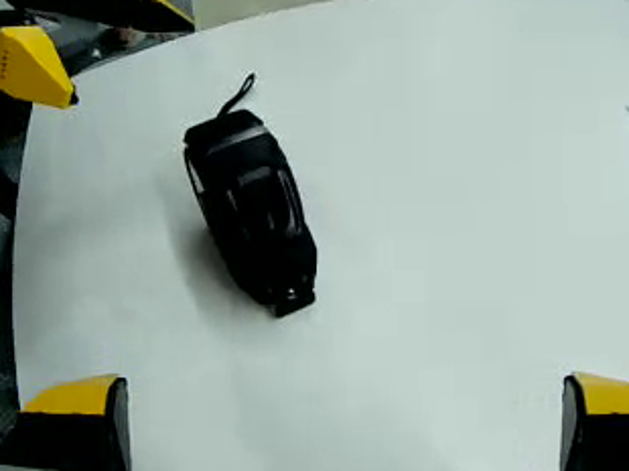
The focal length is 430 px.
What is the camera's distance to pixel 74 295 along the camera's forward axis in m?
0.247

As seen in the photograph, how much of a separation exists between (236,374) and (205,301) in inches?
2.00

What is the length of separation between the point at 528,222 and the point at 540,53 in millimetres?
312

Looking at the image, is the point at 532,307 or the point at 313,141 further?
the point at 313,141

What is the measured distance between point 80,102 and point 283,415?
1.362ft

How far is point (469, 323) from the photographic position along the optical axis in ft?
0.717

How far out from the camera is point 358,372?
20.7cm

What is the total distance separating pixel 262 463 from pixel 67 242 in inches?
8.22

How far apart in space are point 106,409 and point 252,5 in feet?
10.687

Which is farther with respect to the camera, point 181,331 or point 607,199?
point 607,199

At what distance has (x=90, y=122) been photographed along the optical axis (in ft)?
1.279

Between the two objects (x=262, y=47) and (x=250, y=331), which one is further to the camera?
(x=262, y=47)

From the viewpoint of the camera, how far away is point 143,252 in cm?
26.9

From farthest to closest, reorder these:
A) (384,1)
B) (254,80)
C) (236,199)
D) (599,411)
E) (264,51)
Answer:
(384,1) > (264,51) > (254,80) > (236,199) > (599,411)

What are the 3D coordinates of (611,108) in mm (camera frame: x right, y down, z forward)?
(308, -124, 353)

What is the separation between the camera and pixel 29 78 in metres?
0.144

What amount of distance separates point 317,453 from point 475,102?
32.8 cm

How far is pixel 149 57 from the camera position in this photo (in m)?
0.486

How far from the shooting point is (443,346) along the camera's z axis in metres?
0.212

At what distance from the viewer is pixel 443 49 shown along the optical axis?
0.451 metres

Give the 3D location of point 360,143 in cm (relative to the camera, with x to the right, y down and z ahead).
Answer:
(3.6, -7.3, 33.3)

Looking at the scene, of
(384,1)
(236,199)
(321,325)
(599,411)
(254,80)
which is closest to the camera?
(599,411)

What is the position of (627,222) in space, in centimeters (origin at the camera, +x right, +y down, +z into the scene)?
(22.6, -0.3, 25.2)
